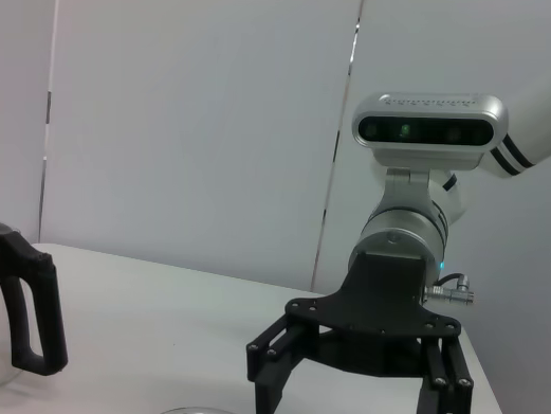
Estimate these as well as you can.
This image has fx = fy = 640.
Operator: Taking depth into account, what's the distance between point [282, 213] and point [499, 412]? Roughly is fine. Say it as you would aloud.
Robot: Thirty-nine centimetres
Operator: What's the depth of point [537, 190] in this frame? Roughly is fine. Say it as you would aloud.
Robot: Eighty-two centimetres
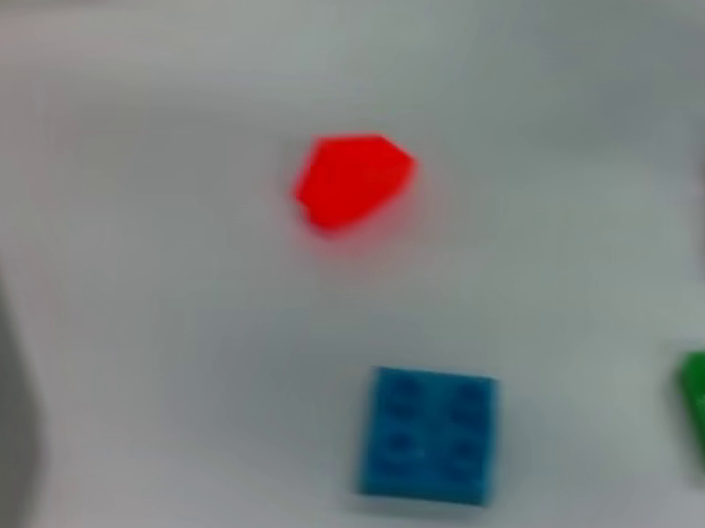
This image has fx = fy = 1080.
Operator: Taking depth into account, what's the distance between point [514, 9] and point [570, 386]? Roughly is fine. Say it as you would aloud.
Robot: Fifteen centimetres
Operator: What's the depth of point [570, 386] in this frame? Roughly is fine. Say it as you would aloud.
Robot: Twenty-eight centimetres
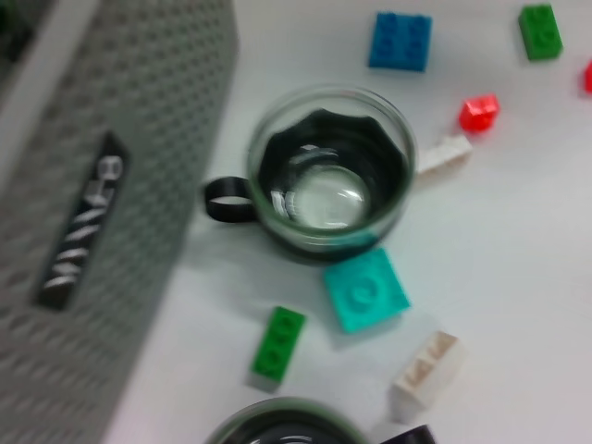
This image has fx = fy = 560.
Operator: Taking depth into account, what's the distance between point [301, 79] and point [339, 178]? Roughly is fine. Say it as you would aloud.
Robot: Seven centimetres
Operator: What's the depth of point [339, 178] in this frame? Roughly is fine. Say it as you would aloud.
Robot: Twenty-nine centimetres
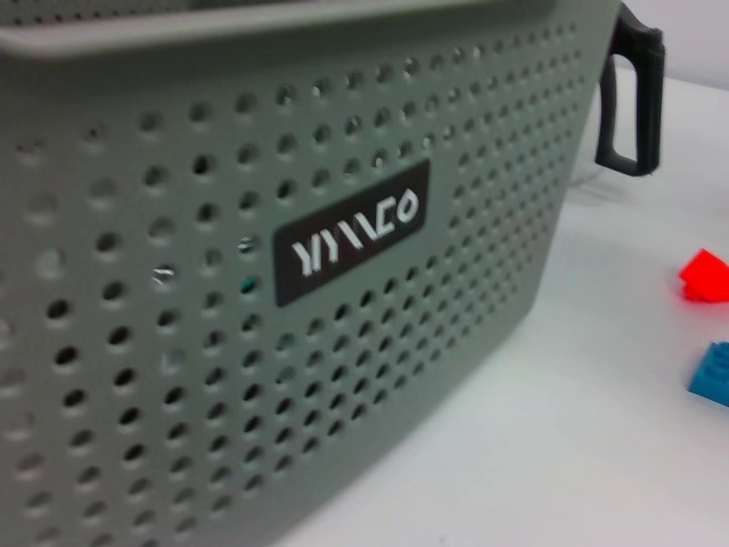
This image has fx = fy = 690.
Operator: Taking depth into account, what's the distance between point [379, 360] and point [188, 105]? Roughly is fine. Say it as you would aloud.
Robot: Eleven centimetres
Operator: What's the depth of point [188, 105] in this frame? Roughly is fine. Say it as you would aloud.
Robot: Twelve centimetres
